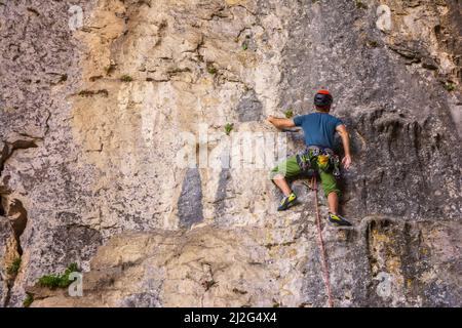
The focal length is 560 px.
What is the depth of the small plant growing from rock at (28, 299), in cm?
727.3
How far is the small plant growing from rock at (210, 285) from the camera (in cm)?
692.6
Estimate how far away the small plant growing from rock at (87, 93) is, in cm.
871.1
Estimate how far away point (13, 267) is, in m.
7.801
